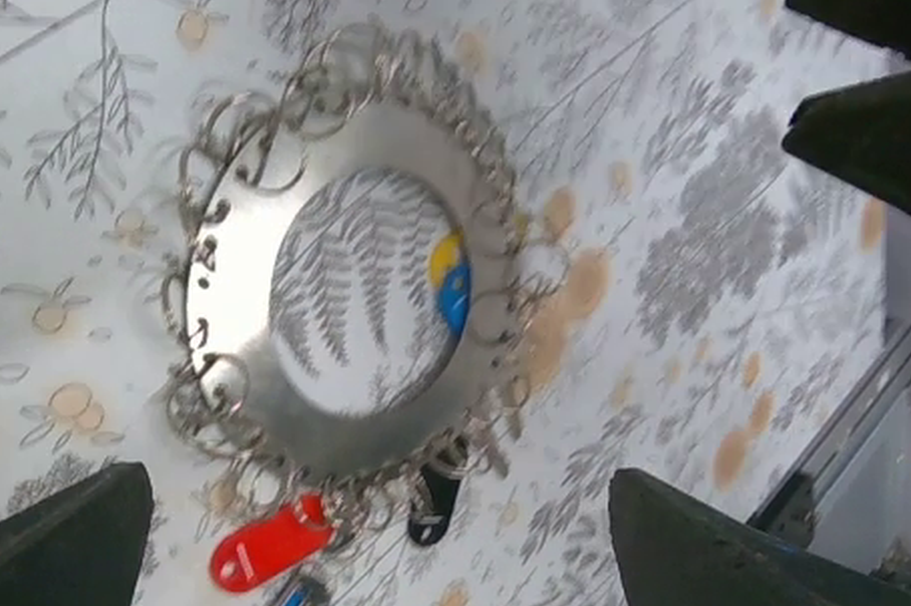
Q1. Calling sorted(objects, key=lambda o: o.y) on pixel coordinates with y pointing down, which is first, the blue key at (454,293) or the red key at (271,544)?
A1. The blue key

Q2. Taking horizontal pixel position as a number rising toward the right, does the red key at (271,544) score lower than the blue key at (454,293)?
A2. Yes

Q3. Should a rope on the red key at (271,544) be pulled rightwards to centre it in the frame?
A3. Yes

